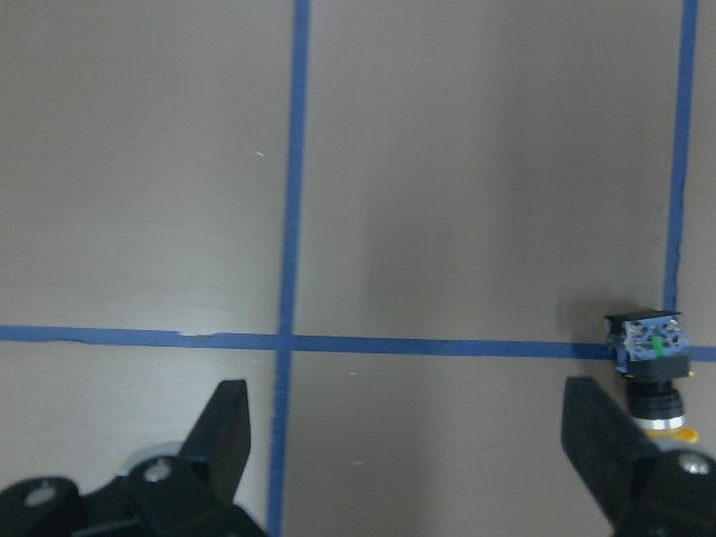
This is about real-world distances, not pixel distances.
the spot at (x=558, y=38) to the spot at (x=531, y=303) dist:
16.4 cm
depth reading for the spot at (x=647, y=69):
32.2 cm
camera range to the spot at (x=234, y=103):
31.6 cm
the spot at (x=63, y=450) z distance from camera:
31.9 cm
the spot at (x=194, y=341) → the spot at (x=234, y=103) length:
14.7 cm
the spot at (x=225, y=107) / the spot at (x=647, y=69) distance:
26.0 cm
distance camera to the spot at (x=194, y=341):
32.0 cm
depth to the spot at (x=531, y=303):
32.5 cm
